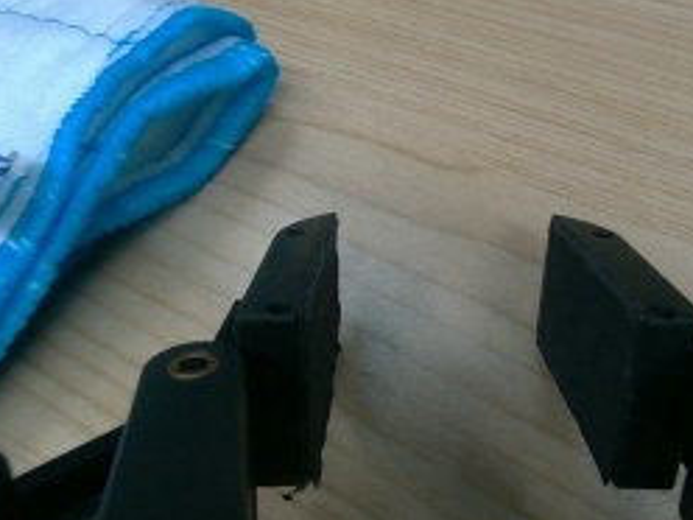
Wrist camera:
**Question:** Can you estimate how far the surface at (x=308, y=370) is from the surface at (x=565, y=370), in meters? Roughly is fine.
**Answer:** The distance is about 0.04 meters.

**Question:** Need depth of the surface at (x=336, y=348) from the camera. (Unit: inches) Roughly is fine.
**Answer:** 4 inches or so.

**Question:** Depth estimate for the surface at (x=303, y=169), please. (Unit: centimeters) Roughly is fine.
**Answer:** I'd say 13 centimeters.

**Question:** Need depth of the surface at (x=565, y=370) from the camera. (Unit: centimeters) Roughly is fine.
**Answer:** The camera is 9 centimeters from the surface at (x=565, y=370).

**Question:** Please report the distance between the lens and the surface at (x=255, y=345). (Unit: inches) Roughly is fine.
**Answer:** That's 3 inches.

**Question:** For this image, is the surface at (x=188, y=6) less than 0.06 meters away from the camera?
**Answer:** No

